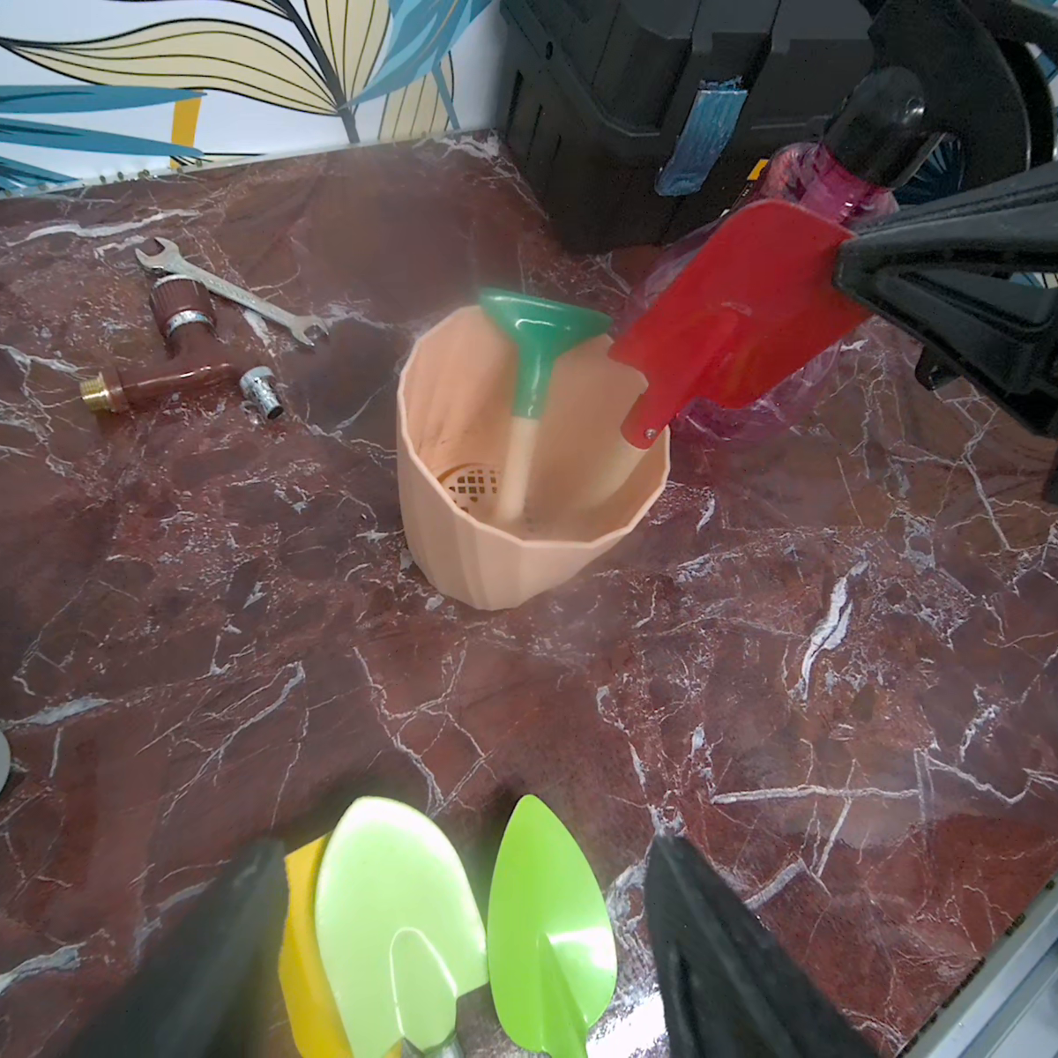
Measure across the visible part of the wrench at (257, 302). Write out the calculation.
Actual span ≈ 13.3 cm
Edge pixels: (157, 254), (325, 335)
Apparent span = sqrt((325 - 157)^2 + (335 - 254)^2) = 187 px
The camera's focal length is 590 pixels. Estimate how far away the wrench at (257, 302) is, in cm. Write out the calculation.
Depth = focal length * actual span / apparent span = 590 * 13.3 / 187 = 42.0 cm
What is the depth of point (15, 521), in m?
0.339
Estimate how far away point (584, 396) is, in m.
0.335
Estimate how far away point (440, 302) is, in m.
0.476
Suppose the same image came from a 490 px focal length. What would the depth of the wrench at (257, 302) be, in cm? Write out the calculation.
Depth = focal length * actual span / apparent span = 490 * 13.3 / 187 = 34.9 cm
